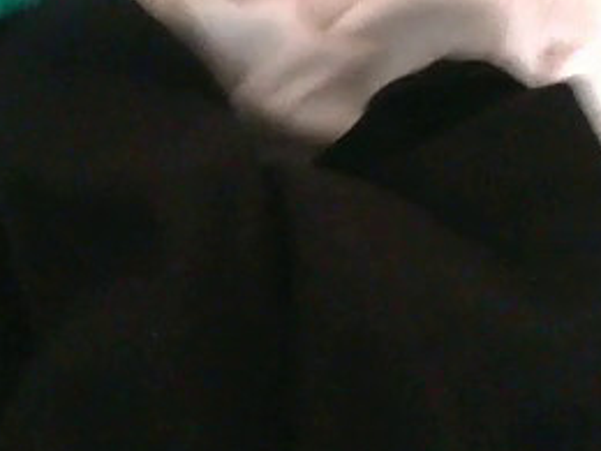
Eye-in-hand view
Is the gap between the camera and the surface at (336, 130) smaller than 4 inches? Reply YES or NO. NO
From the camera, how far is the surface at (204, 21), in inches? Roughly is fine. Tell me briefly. The surface at (204, 21) sits about 7 inches away.
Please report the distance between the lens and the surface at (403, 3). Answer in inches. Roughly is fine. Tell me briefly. Its depth is about 7 inches.
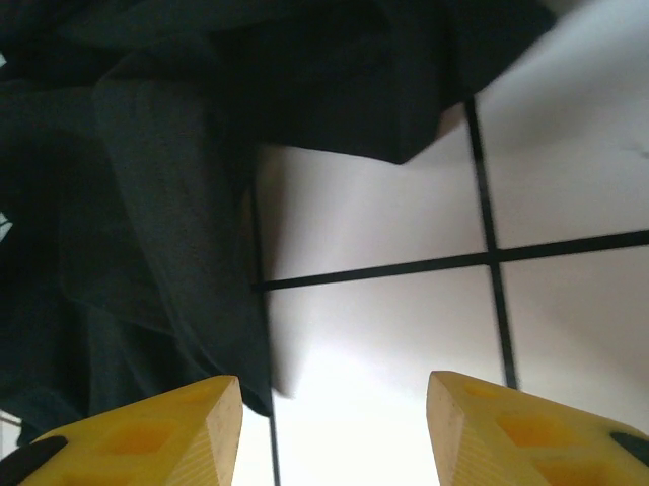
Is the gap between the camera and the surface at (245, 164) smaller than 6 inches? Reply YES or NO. NO
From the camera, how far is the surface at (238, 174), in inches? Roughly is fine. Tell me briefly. The surface at (238, 174) sits about 7 inches away.
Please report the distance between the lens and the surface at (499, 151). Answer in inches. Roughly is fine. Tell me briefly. Its depth is about 5 inches.
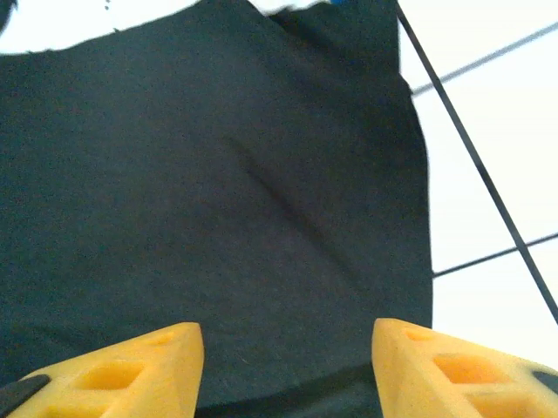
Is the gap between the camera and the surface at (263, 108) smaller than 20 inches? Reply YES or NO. YES
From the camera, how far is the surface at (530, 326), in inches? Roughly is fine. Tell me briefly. The surface at (530, 326) sits about 7 inches away.
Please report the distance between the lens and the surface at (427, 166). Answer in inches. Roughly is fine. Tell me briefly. Its depth is about 8 inches.
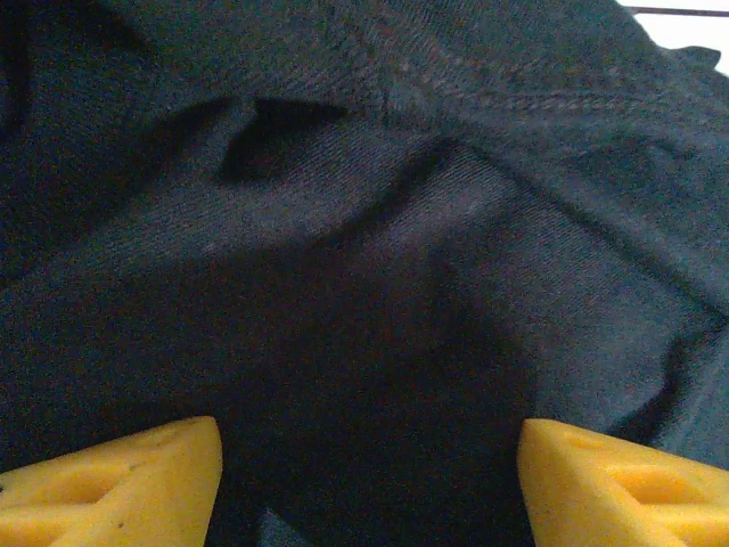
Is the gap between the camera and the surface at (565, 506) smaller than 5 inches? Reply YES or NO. YES
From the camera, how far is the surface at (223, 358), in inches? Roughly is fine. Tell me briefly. The surface at (223, 358) sits about 4 inches away.
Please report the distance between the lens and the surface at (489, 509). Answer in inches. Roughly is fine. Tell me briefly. Its depth is about 4 inches.
